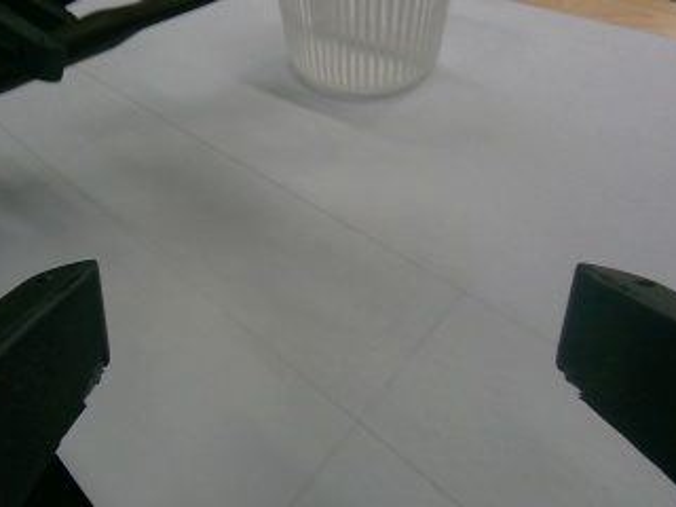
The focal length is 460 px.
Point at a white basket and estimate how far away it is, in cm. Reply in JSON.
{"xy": [362, 43], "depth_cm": 32.3}
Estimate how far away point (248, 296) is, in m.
0.267
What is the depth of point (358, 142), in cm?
33.4
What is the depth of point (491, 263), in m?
0.260
